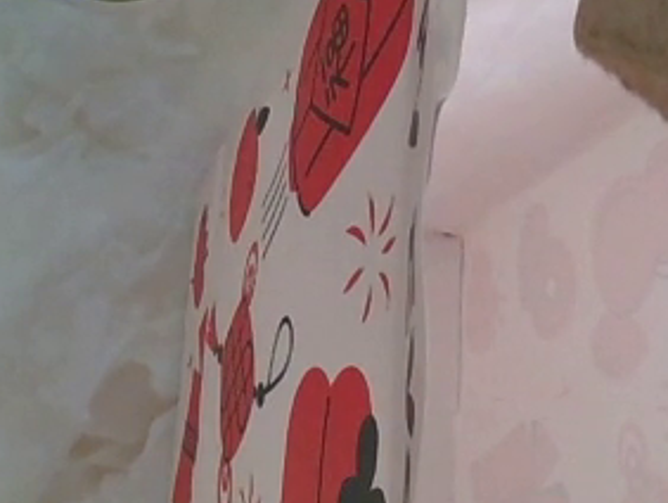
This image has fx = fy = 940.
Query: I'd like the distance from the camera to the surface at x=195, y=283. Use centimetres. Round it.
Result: about 33cm
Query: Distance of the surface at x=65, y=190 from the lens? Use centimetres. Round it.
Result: about 35cm
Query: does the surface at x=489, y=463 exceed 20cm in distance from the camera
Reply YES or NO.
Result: YES
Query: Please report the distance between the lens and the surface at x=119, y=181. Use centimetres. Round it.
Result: about 36cm
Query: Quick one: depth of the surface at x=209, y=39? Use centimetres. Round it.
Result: about 38cm
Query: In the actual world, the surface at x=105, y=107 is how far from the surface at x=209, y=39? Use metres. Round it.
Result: about 0.05m
